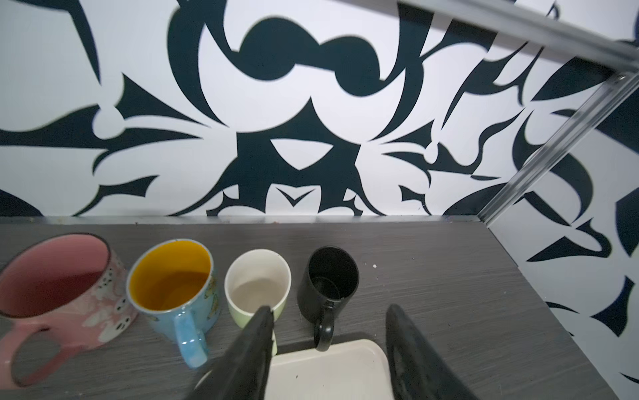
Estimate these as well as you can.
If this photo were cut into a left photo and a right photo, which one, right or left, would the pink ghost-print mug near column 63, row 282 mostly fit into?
left
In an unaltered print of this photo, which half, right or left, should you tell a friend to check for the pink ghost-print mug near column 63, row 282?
left
